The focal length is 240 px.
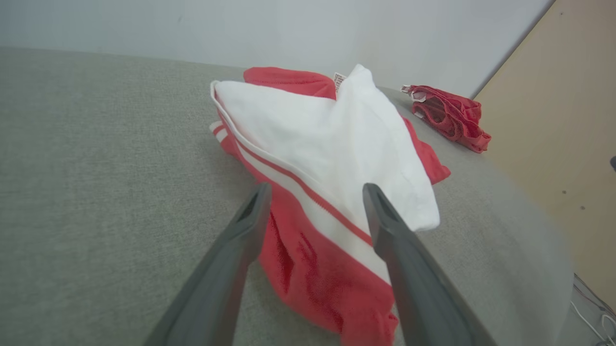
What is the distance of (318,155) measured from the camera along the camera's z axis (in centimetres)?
12.4

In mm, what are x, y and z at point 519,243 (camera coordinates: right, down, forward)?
(288, 84, 308)

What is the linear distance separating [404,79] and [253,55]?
55.5 centimetres

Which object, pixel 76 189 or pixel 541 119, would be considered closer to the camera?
pixel 76 189

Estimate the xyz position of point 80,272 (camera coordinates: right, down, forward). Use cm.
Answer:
(-10.7, 4.2, 10.4)

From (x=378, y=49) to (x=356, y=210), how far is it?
692mm

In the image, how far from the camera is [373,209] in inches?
3.59

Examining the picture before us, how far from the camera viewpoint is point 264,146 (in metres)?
0.129

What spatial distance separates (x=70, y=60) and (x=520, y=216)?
62.0cm

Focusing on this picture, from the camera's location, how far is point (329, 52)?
23.02 inches

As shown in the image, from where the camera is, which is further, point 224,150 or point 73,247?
point 224,150

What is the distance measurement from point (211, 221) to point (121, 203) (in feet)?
0.166

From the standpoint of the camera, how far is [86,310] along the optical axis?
0.096 meters

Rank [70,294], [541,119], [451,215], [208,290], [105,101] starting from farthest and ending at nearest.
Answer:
[541,119] > [451,215] > [105,101] > [70,294] > [208,290]

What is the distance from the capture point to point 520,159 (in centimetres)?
104.9

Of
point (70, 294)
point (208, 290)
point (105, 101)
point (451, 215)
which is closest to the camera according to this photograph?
point (208, 290)

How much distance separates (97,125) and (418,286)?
21.9 centimetres

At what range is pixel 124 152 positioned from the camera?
155 mm

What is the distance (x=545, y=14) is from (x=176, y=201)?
1.592 m

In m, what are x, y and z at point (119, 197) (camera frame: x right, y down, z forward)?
(-0.111, 0.009, 0.133)

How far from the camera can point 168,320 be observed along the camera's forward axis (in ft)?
0.177

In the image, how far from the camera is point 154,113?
193 mm

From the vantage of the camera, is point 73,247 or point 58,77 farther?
point 58,77
